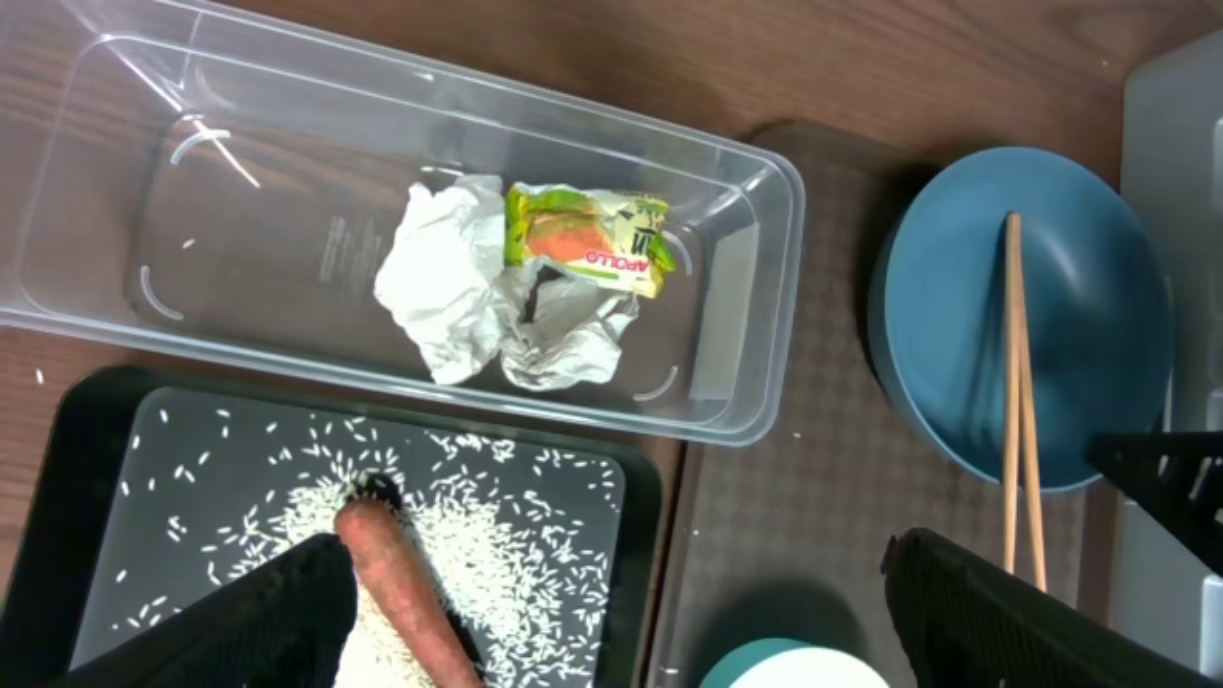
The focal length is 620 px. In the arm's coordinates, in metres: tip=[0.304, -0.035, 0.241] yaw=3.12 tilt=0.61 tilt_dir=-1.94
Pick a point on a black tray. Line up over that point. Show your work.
Black tray: pixel (90, 432)
Going straight down, the gripper lands at: (507, 456)
Offset right in the picture ≈ -0.192 m
Offset up in the picture ≈ 0.011 m
Picture right, in the arm's axes = (cos(yaw), sin(yaw)) = (cos(3.12), sin(3.12)) = (-1.000, 0.022)
Picture up, in the arm's axes = (-sin(yaw), cos(yaw)) = (-0.022, -1.000)
Move = offset right × picture right + offset up × picture up = -0.192 × (-1.000, 0.022) + 0.011 × (-0.022, -1.000) = (0.192, -0.015) m
New position = tip + move = (0.304, -0.035) + (0.192, -0.015) = (0.496, -0.050) m
Length of the move = √(0.192² + (-0.015)²) = 0.193 m
Already lined up (within 0.02 m)? 0.193 ≥ 0.02, so no
